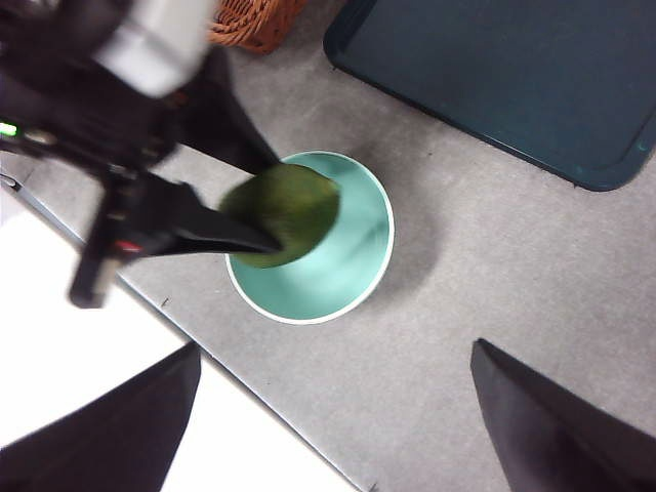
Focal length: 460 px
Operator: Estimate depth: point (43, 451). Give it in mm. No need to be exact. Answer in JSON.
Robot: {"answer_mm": 73}
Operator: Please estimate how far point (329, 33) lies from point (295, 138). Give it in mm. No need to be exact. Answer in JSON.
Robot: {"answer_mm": 99}
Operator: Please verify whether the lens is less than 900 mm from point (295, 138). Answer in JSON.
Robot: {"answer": true}
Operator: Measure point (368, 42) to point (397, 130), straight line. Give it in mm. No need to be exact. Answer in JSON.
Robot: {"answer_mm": 87}
